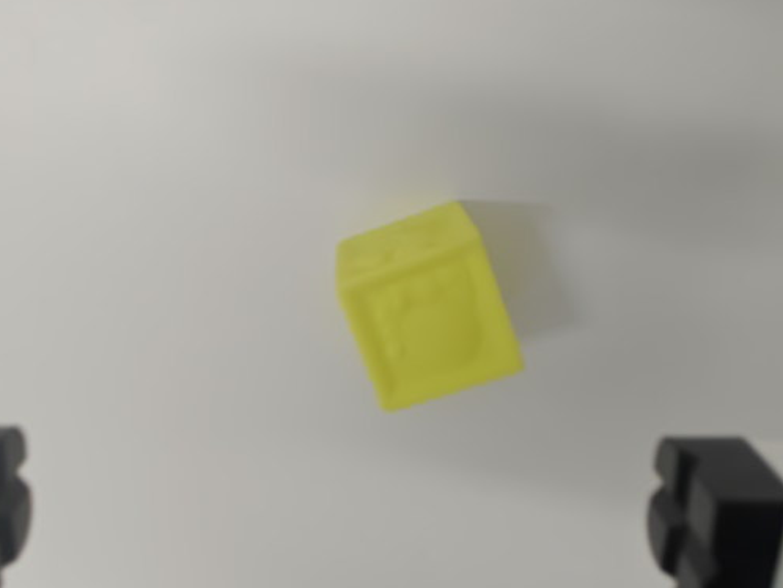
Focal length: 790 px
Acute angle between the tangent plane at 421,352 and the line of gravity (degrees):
88 degrees
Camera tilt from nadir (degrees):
19 degrees
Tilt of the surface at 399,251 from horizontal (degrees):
84 degrees
